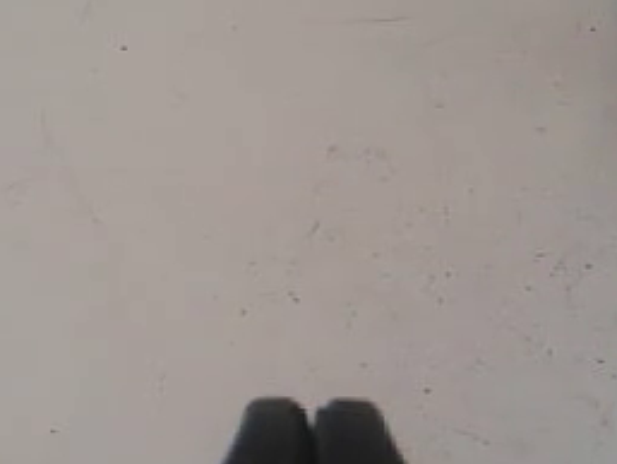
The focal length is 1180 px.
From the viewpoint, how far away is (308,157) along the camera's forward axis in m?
0.374

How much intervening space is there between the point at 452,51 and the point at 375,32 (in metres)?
0.029

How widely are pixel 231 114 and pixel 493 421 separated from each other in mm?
139

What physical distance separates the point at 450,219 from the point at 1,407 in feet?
0.480

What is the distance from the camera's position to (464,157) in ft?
1.267

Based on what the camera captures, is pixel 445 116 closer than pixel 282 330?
No

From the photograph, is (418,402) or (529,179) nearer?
(418,402)

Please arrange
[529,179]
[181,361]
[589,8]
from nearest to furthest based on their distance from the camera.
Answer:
[181,361] < [529,179] < [589,8]

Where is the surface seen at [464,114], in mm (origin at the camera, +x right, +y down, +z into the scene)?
(54, -40, 404)

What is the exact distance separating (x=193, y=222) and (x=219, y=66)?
0.082 meters

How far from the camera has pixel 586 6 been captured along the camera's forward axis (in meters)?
0.474

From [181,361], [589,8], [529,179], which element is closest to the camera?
[181,361]

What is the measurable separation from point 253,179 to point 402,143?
0.056 meters

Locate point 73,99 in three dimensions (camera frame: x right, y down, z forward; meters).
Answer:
(-0.076, -0.043, 0.378)

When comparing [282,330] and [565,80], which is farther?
[565,80]

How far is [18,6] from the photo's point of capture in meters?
0.415

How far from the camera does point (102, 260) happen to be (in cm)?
32.7

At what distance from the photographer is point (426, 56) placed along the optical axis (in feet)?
1.404

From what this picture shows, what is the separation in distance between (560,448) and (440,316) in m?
0.049

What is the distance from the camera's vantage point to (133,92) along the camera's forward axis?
1.267 ft

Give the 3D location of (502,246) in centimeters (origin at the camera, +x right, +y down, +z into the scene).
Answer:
(5.8, 0.4, 35.7)

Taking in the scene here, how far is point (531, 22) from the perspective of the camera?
458 millimetres

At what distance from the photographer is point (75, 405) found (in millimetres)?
291
